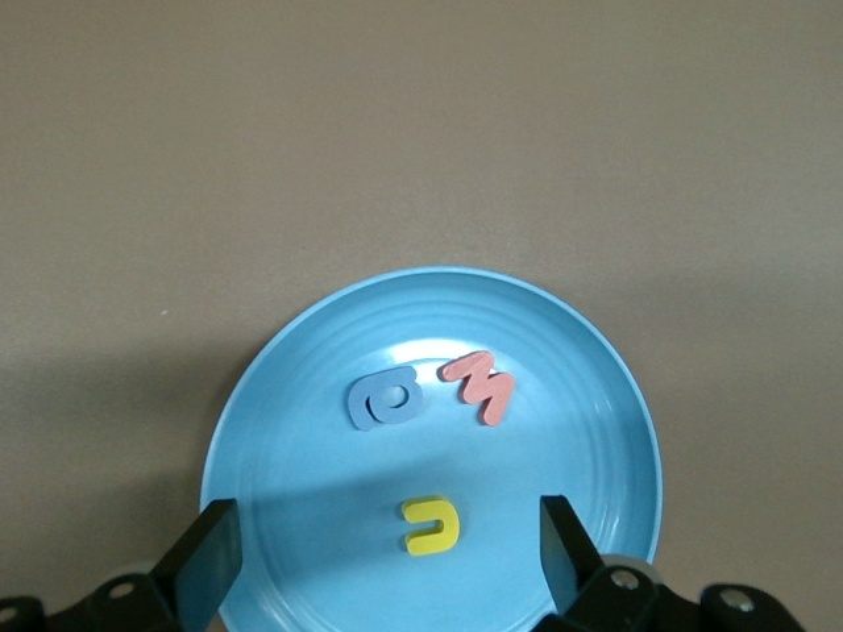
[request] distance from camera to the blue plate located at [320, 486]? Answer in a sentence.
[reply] Seen from the camera, the blue plate located at [320, 486] lies at a depth of 22.2cm.
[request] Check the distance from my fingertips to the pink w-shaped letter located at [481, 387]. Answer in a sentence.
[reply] The pink w-shaped letter located at [481, 387] is located 8.3cm from the end effector's fingertips.
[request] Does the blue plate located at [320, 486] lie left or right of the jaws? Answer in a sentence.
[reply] In the photo, the blue plate located at [320, 486] is found to the left of the gripper.
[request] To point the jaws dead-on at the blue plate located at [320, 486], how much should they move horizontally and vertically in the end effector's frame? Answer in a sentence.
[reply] The alignment correction needed for the blue plate located at [320, 486] in the gripper frame is 3.4cm to the left and 2.0cm down.
